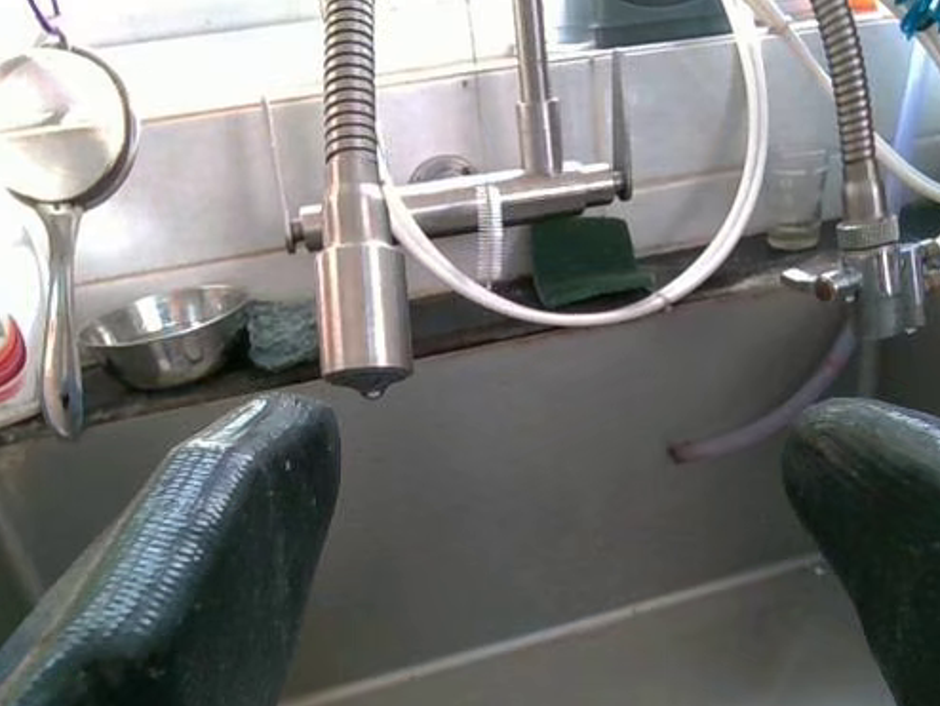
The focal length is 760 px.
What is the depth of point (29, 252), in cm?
35.6
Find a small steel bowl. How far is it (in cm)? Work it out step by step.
Position in the image: (168, 339)
Opposite edges: (95, 355), (244, 323)
Apparent size = √((244 - 95)² + (355 - 323)²) = 152 px
True size ≈ 7.2 cm
Distance = focal length · true size / apparent size = 760 · 7.2 / 152 = 36.0 cm
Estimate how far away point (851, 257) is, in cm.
31.7
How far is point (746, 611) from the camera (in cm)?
49.2
